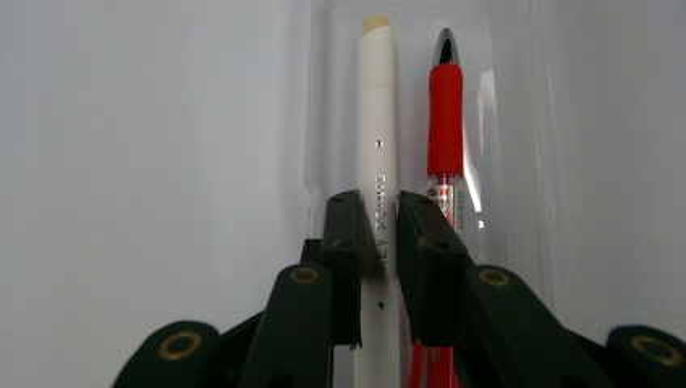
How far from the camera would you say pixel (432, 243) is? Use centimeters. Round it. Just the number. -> 7
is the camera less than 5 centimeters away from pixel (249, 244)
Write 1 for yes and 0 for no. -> 0
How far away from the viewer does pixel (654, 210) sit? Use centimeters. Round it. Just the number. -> 13
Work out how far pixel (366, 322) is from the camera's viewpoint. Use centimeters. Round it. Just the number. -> 9
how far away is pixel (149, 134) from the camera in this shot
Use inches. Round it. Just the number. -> 5
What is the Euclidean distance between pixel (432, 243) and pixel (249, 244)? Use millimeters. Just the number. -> 67
